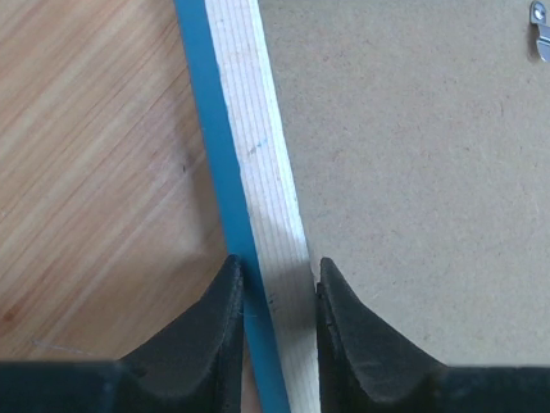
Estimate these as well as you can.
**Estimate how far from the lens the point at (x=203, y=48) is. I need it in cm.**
About 13.8 centimeters.

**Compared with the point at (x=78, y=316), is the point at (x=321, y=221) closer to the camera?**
No.

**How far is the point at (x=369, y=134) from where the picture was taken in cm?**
About 16.5 centimeters.

